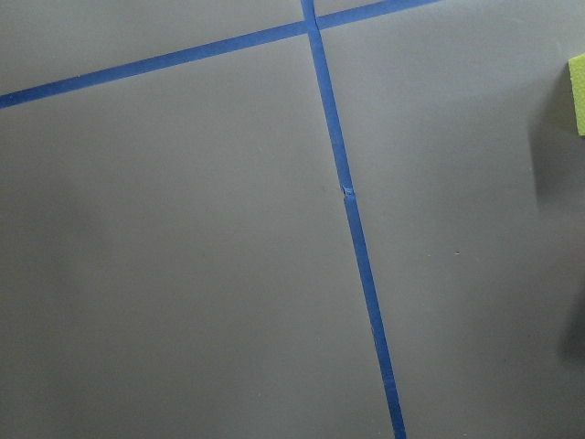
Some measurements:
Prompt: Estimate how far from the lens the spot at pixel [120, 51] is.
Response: I'd estimate 13.3 in.

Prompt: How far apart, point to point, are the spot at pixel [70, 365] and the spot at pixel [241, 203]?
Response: Roughly 8.1 in in a straight line.

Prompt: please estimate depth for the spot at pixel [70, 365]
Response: The depth is 14.4 in.

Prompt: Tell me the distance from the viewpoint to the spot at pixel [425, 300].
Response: It's about 14.0 in away.

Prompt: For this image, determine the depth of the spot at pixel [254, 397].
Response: Around 14.5 in.

